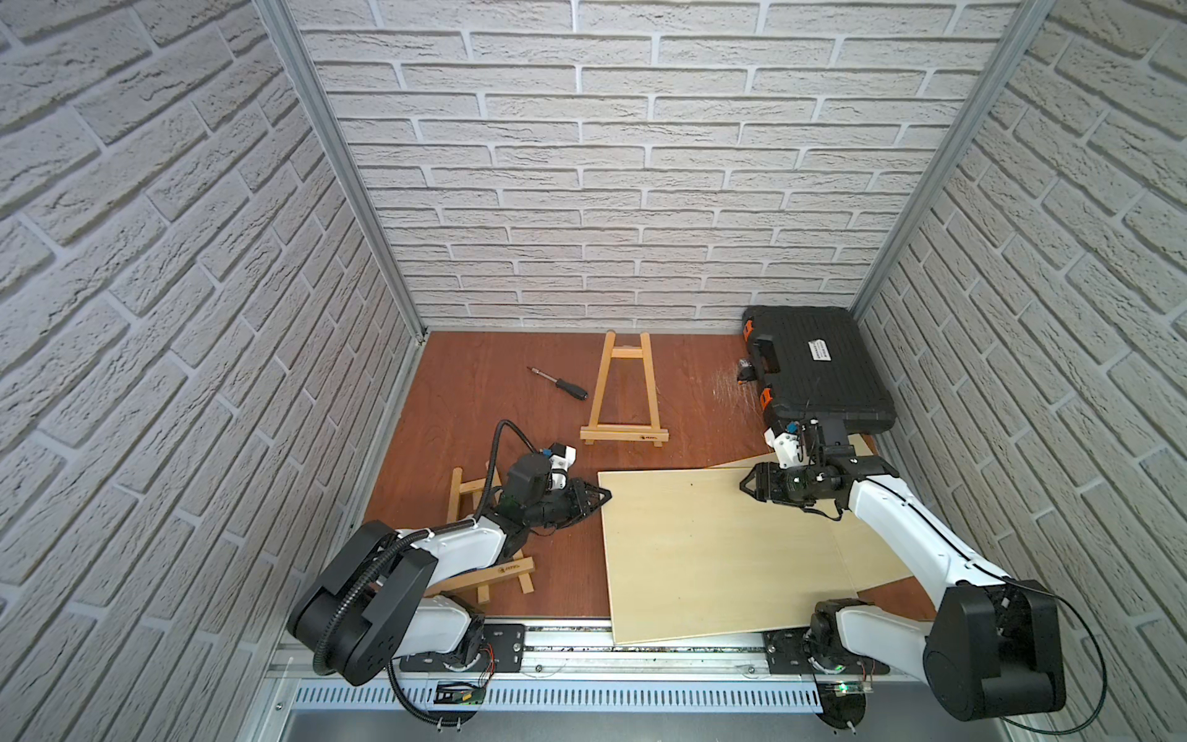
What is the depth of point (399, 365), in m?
1.185
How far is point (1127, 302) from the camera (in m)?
0.578
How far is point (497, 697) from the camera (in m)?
0.714
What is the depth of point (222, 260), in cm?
62.6
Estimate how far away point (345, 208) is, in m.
0.921
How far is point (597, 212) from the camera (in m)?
1.005
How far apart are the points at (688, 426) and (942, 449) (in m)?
0.510
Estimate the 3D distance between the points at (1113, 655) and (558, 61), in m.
1.207
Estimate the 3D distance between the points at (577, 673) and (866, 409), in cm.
78.8
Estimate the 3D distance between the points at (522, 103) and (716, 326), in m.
0.738
